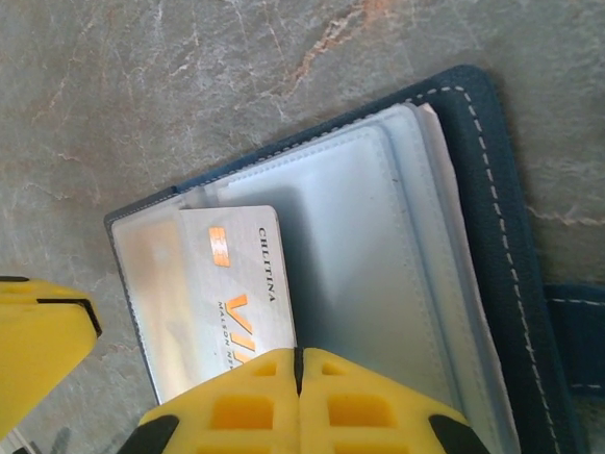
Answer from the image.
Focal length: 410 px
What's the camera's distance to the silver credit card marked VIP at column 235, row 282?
11.0cm.
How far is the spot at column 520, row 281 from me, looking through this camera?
7.3cm.
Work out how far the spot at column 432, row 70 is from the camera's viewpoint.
7.7cm.
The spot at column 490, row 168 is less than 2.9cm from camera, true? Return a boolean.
False
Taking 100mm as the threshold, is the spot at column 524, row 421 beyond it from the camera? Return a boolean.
False
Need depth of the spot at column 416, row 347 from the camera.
8.4cm.
